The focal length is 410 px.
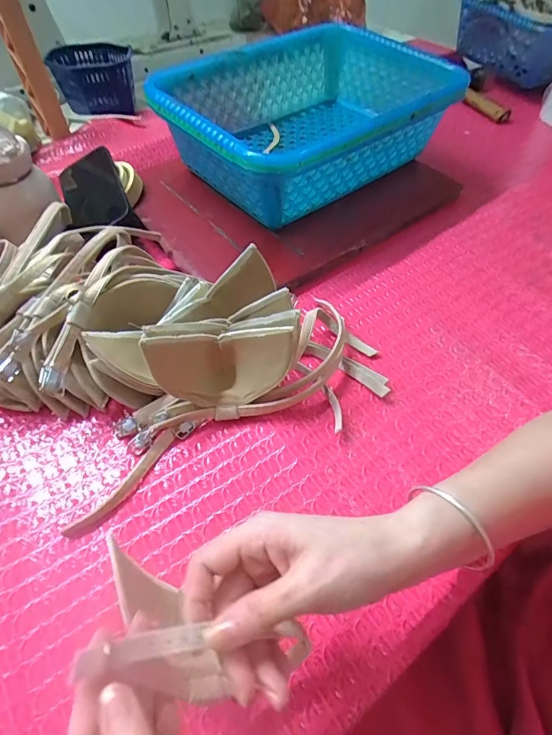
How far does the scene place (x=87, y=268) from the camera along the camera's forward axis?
0.44 meters

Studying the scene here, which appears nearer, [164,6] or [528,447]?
[528,447]

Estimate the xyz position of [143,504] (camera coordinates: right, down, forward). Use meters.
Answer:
(-0.105, 0.109, 0.329)

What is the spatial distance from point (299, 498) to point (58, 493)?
195 millimetres

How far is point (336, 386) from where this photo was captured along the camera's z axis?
402 mm

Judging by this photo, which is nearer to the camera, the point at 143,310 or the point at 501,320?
the point at 143,310

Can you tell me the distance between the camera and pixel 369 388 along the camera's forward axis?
38.9 centimetres

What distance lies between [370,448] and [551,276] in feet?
1.07

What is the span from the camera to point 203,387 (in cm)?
35.7

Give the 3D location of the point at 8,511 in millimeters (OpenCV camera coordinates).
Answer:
(-210, 113, 326)

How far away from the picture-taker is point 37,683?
261mm

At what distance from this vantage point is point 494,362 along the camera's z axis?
414mm

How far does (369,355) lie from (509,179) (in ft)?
1.34

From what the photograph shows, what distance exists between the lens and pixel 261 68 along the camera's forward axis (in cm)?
61.5

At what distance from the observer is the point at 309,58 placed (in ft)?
2.18

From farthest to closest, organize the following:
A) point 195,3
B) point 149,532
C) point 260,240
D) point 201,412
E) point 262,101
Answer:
point 195,3
point 262,101
point 260,240
point 201,412
point 149,532

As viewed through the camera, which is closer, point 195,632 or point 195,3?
point 195,632

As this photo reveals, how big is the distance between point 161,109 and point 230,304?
288mm

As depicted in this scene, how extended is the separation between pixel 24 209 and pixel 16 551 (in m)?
0.37

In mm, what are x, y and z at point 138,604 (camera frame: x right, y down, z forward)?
(-76, 131, 229)

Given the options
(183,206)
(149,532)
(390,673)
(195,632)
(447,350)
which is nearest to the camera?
(195,632)

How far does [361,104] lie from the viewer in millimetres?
661

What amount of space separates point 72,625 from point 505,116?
2.974ft
